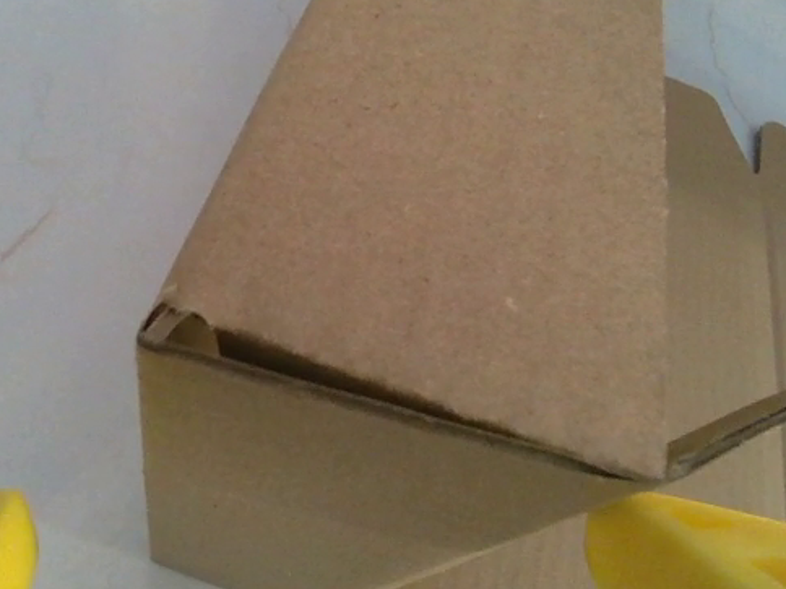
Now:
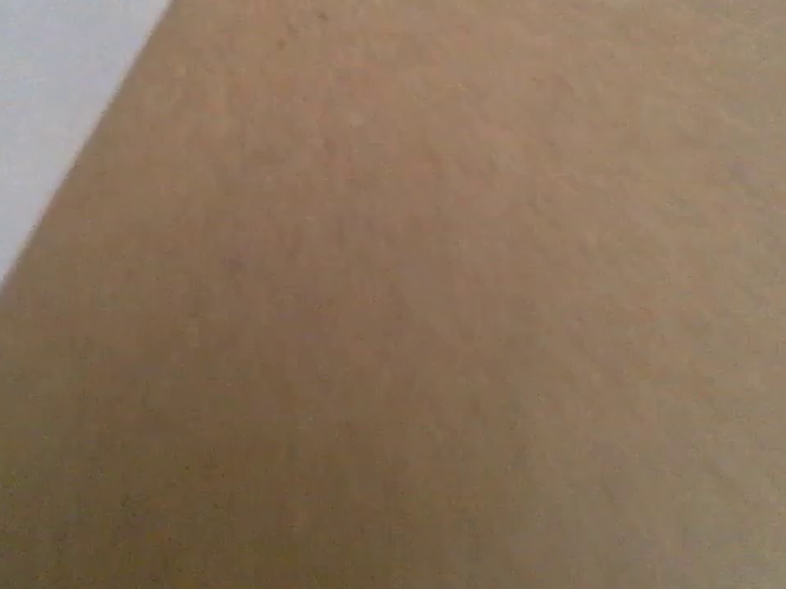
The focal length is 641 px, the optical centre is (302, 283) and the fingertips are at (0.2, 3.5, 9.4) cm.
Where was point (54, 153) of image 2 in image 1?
[106, 202]
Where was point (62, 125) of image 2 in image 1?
[109, 179]
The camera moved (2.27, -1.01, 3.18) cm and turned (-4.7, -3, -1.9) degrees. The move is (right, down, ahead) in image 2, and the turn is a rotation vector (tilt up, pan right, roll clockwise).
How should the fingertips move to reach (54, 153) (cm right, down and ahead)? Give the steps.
In image 1: (106, 202)
Lens distortion: small
Without the rotation = (106, 202) rotated by (4.7, 3, 1.9) degrees = (143, 144)
Shift in x = 143 - 54 = 89 px
Pixels from centre = 143 - 302 = -159 px
Depth = (focal length * move right - pixels from centre * move ahead) / shift = (641 * 2.27 - (-159) * 3.18) / 89 = (1455.07 - (-505.62)) / 89 = 1960.69 / 89 = 22.0 cm
Right of the camera = (x - centre x) * depth / focal length = (54 - 302) * 22.0 / 641 = -8.5 cm
Down from the camera = (y - centre y) * depth / focal length = (153 - 283) * 22.0 / 641 = -4.5 cm
Offset = (right, down, depth) - fingertips = (-8.5, -4.5, 22.0) - (0.2, 3.5, 9.4) = (-8.7, -8.0, 12.6) cm
Is that point where the fingertips would close? no
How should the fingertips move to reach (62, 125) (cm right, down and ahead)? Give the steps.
In image 1: (109, 179)
Lens distortion: small
Without the rotation = (109, 179) rotated by (4.7, 3, 1.9) degrees = (147, 120)
Shift in x = 147 - 62 = 85 px
Pixels from centre = 147 - 302 = -155 px
Depth = (focal length * move right - pixels from centre * move ahead) / shift = (641 * 2.27 - (-155) * 3.18) / 85 = (1455.07 - (-492.9)) / 85 = 1947.97 / 85 = 22.9 cm
Right of the camera = (x - centre x) * depth / focal length = (62 - 302) * 22.9 / 641 = -8.6 cm
Down from the camera = (y - centre y) * depth / focal length = (125 - 283) * 22.9 / 641 = -5.6 cm
Offset = (right, down, depth) - fingertips = (-8.6, -5.6, 22.9) - (0.2, 3.5, 9.4) = (-8.8, -9.1, 13.5) cm
Is that point where the fingertips would close? no
